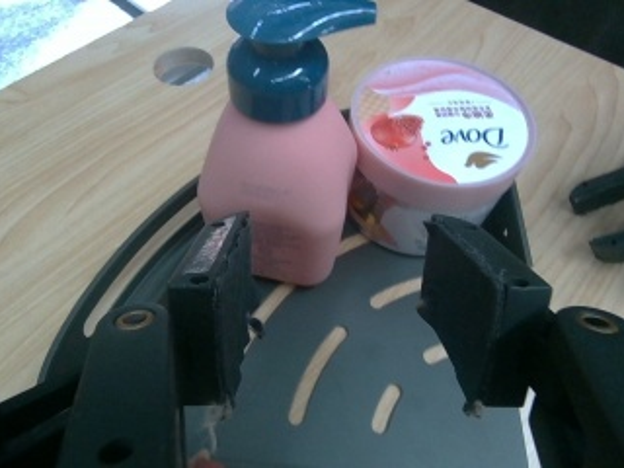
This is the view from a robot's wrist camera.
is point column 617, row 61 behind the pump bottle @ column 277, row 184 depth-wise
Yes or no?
yes
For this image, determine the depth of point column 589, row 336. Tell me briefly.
Point column 589, row 336 sits about 3 in away.
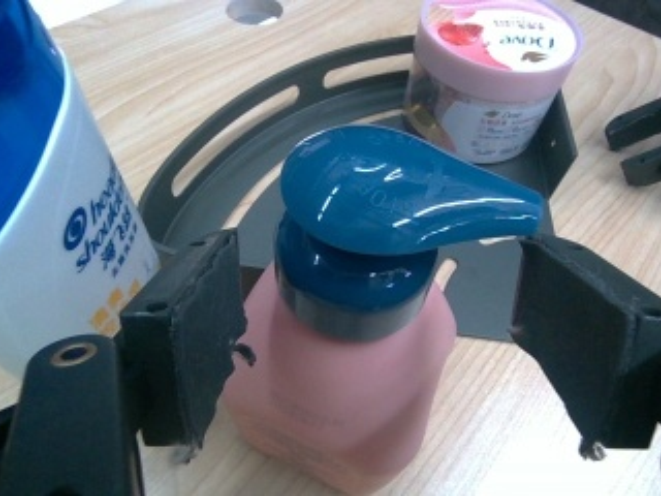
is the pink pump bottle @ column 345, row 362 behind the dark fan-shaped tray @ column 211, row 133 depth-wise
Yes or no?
no
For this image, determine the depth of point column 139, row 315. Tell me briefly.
Point column 139, row 315 sits about 3 in away.
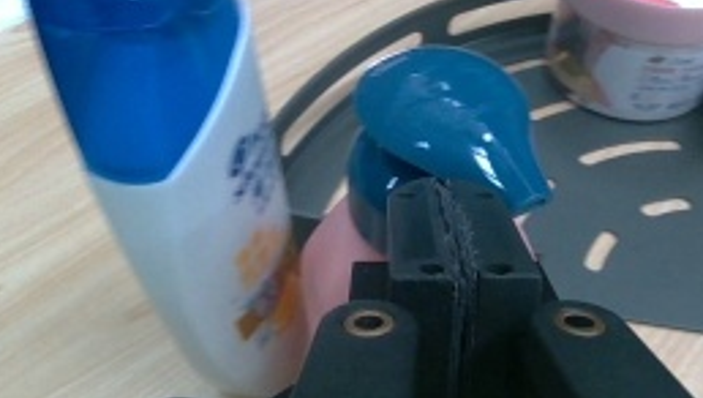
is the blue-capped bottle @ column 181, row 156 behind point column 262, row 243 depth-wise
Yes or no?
no
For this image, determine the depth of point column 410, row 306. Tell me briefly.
Point column 410, row 306 sits about 3 in away.
